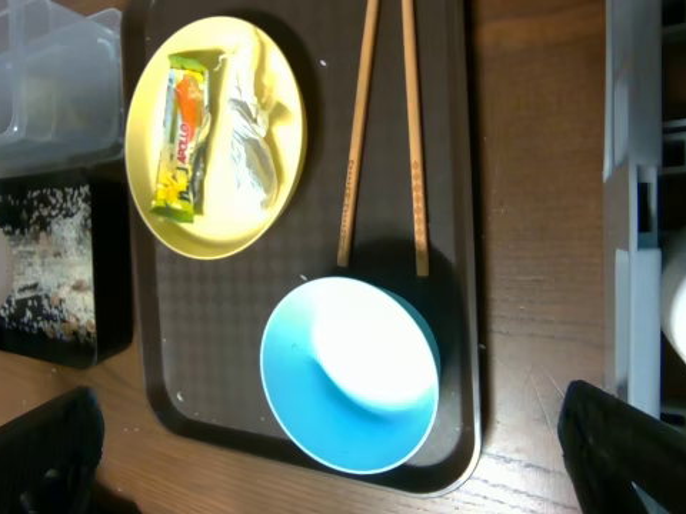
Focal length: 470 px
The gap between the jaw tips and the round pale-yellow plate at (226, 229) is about 30cm.
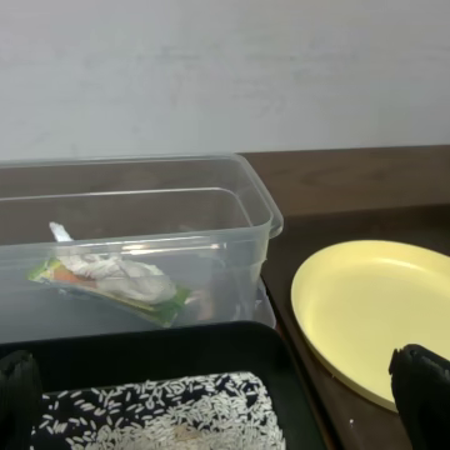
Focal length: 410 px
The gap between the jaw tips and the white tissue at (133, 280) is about 17cm.
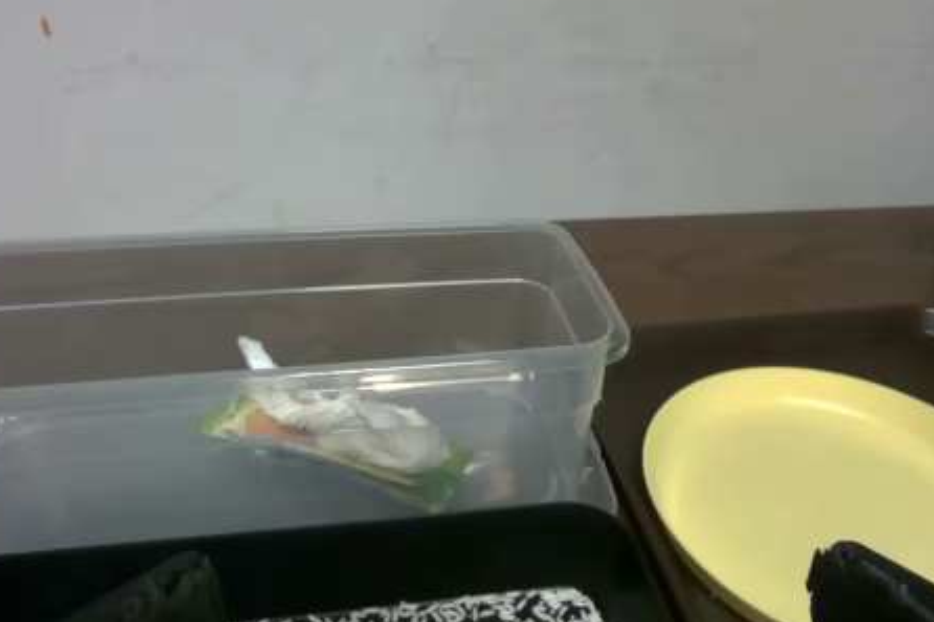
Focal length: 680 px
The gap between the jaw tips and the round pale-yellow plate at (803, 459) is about 30cm.
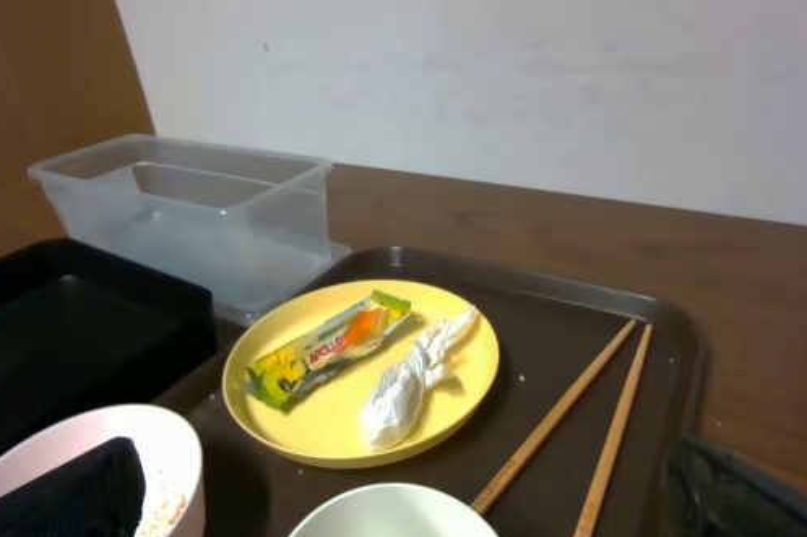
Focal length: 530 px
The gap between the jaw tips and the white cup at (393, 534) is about 14cm.
